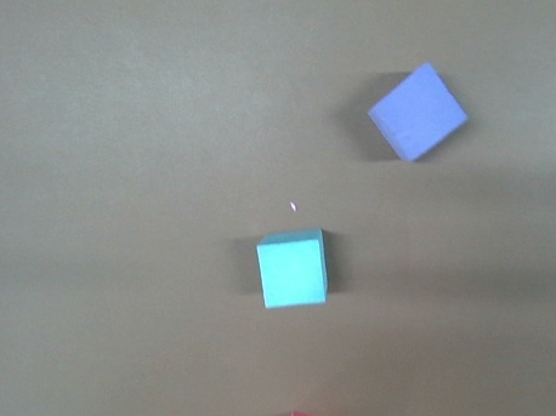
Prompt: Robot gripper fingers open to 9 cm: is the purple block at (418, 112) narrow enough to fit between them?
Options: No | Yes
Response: Yes

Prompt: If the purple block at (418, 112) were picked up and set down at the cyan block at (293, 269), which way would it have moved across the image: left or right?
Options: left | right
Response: left

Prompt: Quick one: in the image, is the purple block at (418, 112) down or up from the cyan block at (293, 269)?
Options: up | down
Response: up

